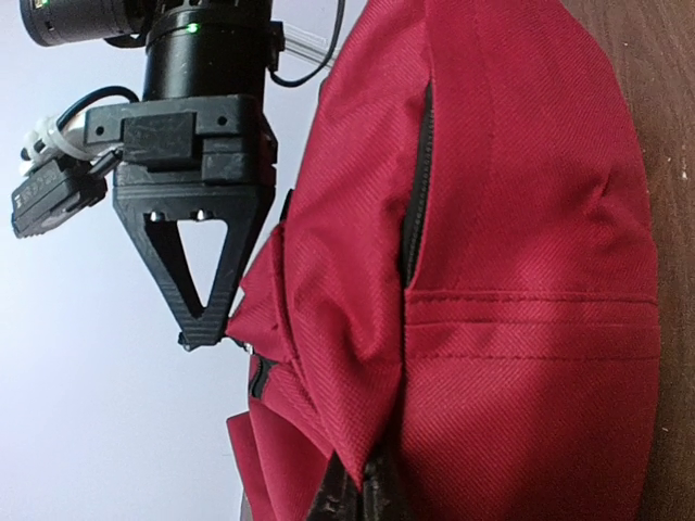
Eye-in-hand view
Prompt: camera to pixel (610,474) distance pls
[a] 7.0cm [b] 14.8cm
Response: [a]

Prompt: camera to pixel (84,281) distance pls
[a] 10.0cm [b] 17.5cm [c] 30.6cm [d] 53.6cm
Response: [d]

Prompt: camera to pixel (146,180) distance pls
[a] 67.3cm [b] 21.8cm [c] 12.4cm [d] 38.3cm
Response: [c]

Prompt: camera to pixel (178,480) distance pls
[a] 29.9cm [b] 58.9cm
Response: [b]

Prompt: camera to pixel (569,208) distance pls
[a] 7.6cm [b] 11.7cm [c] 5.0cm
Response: [a]

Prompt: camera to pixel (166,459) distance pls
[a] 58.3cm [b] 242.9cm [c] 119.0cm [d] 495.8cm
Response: [a]

